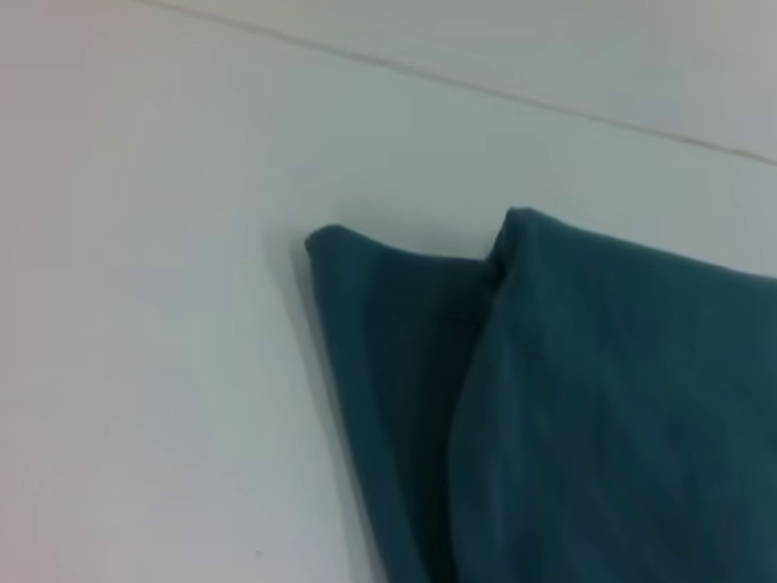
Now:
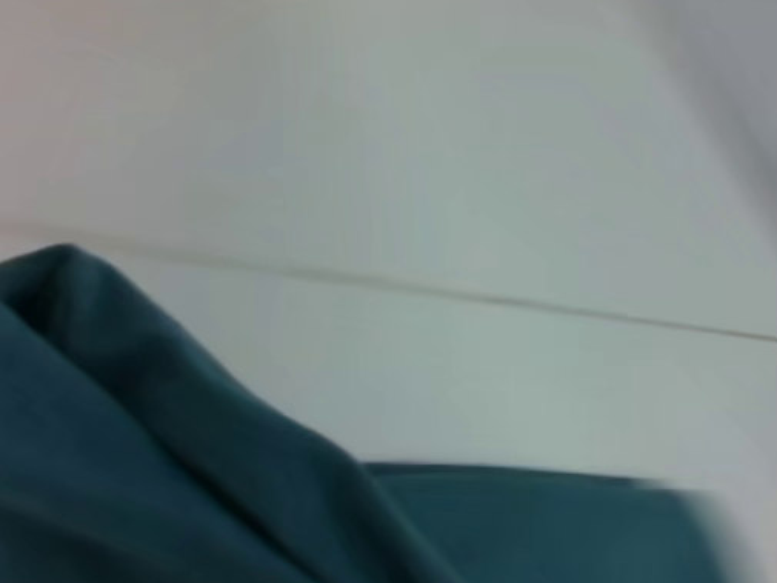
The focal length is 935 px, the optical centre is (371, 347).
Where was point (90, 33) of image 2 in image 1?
out of view
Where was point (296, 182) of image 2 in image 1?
[698, 54]
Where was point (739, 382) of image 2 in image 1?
out of view
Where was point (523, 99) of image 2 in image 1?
out of view
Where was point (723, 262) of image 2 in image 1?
out of view
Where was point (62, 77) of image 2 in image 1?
out of view
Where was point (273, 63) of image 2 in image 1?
out of view
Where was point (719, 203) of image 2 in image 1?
out of view
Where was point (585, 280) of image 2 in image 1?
out of view
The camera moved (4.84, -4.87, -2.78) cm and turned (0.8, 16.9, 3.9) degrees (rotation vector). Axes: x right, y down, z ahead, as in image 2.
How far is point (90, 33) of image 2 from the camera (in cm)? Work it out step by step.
Same point in image 1: out of view, so can't triangulate
Depth by eye ≈ 46.5 cm
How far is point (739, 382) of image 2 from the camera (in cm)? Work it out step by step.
Same point in image 1: out of view, so can't triangulate
Depth by eye ≈ 68.6 cm
